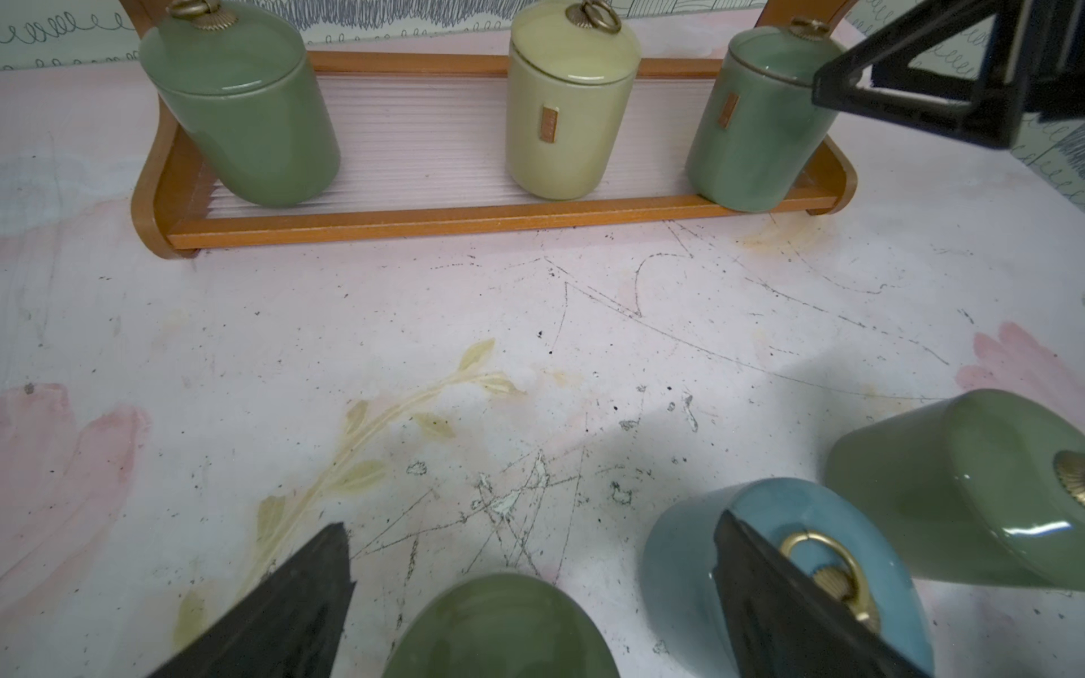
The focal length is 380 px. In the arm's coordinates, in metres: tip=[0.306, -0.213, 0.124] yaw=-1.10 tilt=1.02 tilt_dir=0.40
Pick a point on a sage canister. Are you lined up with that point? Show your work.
Sage canister: at (574, 50)
Going straight down, the gripper lands at: (511, 562)
Offset right in the image ≈ 0.021 m
Offset up in the image ≈ 0.225 m
Image right, in the arm's axes = (cos(yaw), sin(yaw)) = (cos(-1.10), sin(-1.10)) = (0.454, -0.891)
Image up, in the arm's axes = (-sin(yaw), cos(yaw)) = (0.891, 0.454)
Move = offset right · image right + offset up · image up = 0.021 · (0.454, -0.891) + 0.225 · (0.891, 0.454) = (0.210, 0.083) m
Target = tip + move = (0.306, -0.213) + (0.210, 0.083) = (0.516, -0.130) m
Distance to move = √(0.210² + 0.083²) = 0.226 m
Lined up (within 0.02 m)? 0.226 ≥ 0.02, so no
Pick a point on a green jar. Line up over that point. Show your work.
Green jar: at (962, 474)
Going straight down, the gripper lands at: (511, 562)
Offset right in the image ≈ 0.182 m
Offset up in the image ≈ 0.027 m
Image right, in the arm's axes = (cos(yaw), sin(yaw)) = (cos(-1.10), sin(-1.10)) = (0.454, -0.891)
Image up, in the arm's axes = (-sin(yaw), cos(yaw)) = (0.891, 0.454)
Move = offset right · image right + offset up · image up = 0.182 · (0.454, -0.891) + 0.027 · (0.891, 0.454) = (0.107, -0.150) m
Target = tip + move = (0.306, -0.213) + (0.107, -0.150) = (0.413, -0.363) m
Distance to move = √(0.107² + (-0.150)²) = 0.184 m
Lined up before moving (within 0.02 m)? 0.184 ≥ 0.02, so no
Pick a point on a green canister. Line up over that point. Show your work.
Green canister: at (224, 60)
Going straight down, the gripper lands at: (511, 562)
Offset right in the image ≈ -0.153 m
Offset up in the image ≈ 0.196 m
Image right, in the arm's axes = (cos(yaw), sin(yaw)) = (cos(-1.10), sin(-1.10)) = (0.454, -0.891)
Image up, in the arm's axes = (-sin(yaw), cos(yaw)) = (0.891, 0.454)
Move = offset right · image right + offset up · image up = -0.153 · (0.454, -0.891) + 0.196 · (0.891, 0.454) = (0.105, 0.225) m
Target = tip + move = (0.306, -0.213) + (0.105, 0.225) = (0.411, 0.012) m
Distance to move = √(0.105² + 0.225²) = 0.248 m
Lined up before moving (within 0.02 m)? 0.248 ≥ 0.02, so no
